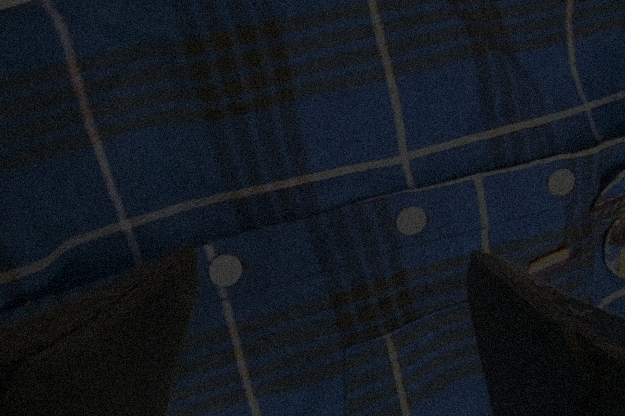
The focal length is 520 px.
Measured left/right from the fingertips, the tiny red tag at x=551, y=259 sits 0.11m to the right.
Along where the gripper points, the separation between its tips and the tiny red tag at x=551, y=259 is 0.06m.
